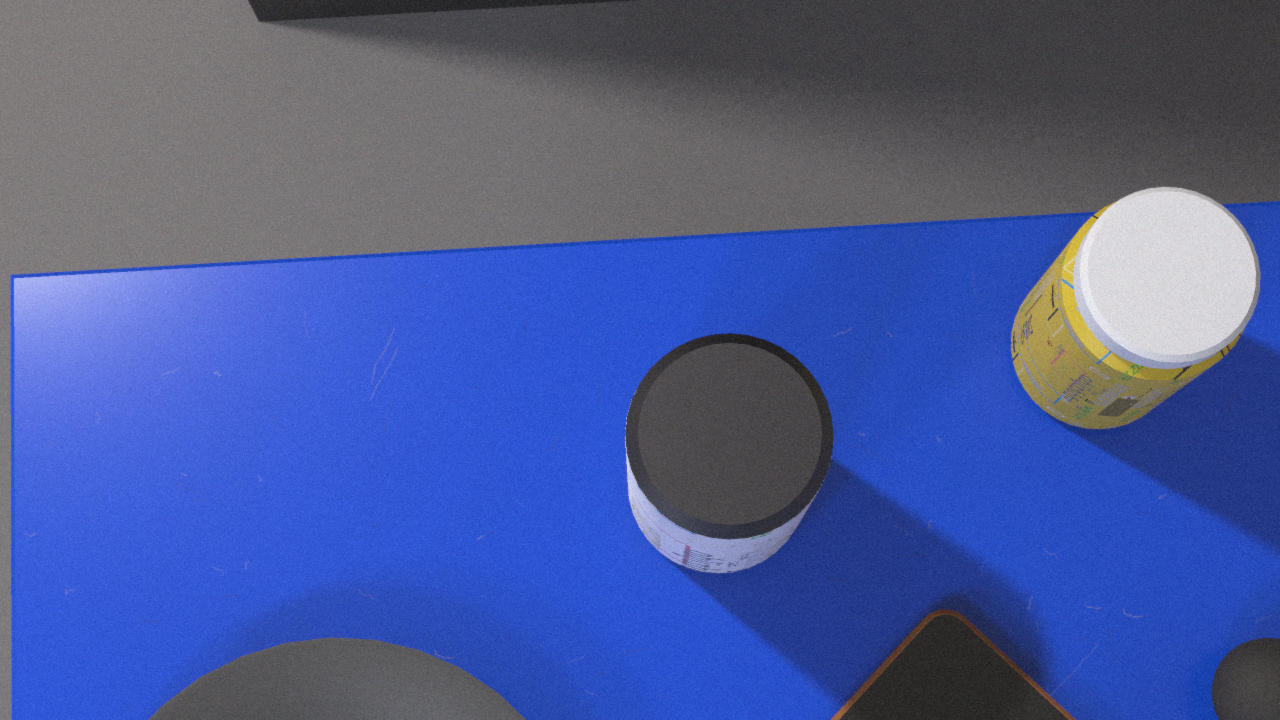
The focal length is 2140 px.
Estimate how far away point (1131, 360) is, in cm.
68.6
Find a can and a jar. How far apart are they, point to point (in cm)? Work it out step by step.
Can: at (725, 451), depth ≈ 67.2 cm
Jar: at (1135, 307), depth ≈ 67.8 cm
Offset in the image plane ≈ 13.8 cm
Depth offset = 67.8 - 67.2 = 0.6 cm
Straight-line distance = sqrt(offset in the image plane^2 + depth offset^2) = sqrt(13.8^2 + 0.6^2) = 13.8 cm
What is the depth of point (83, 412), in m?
0.798
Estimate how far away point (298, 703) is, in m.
0.765
